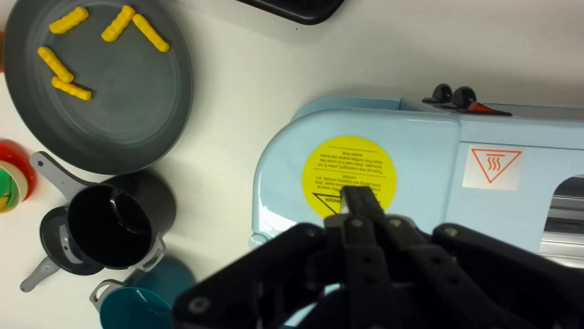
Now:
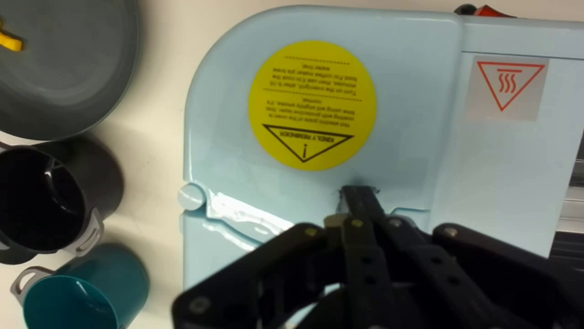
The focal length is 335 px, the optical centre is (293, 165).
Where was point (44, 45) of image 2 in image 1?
[109, 94]
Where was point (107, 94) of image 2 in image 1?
[164, 135]
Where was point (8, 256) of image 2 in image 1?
[81, 268]
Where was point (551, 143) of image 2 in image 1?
[528, 205]
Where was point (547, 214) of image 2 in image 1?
hidden
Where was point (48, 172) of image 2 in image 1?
[112, 200]
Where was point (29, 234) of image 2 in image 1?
[103, 253]
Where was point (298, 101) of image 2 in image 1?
[339, 177]
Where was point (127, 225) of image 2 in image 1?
[179, 241]
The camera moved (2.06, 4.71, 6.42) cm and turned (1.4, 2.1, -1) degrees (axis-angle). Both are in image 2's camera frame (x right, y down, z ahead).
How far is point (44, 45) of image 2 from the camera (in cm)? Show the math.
Same point in image 1: (109, 94)
Lens distortion: small
Corrected for the turn = (109, 94) rotated by (-1.4, -2.1, 1) degrees = (95, 98)
Shift in y = 98 − 45 = 53 px
Pixels from centre = 98 − 165 = -67 px
Depth = (focal length × move down − pixels from centre × move ahead) ÷ shift = (335 × 4.71 − (-67) × 6.42) ÷ 53 = (1577.85 − (-430.14)) ÷ 53 = 2007.99 ÷ 53 = 37.9 cm
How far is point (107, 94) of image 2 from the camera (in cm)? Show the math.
Same point in image 1: (164, 135)
Lens distortion: small
Corrected for the turn = (164, 135) rotated by (-1.4, -2.1, 1) degrees = (150, 140)
Shift in y = 140 − 94 = 46 px
Pixels from centre = 140 − 165 = -25 px
Depth = (focal length × move down − pixels from centre × move ahead) ÷ shift = (335 × 4.71 − (-25) × 6.42) ÷ 46 = (1577.85 − (-160.5)) ÷ 46 = 1738.35 ÷ 46 = 37.8 cm
